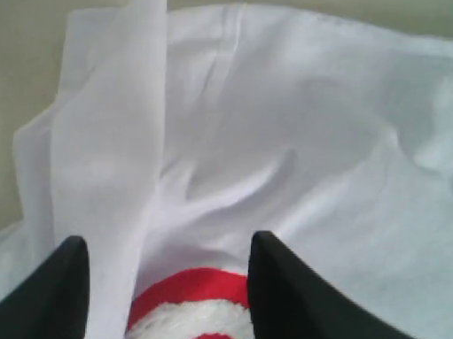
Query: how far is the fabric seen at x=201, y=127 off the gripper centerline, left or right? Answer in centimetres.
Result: 1.5 cm right
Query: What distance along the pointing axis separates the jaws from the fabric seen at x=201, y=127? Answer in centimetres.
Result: 8.3 cm
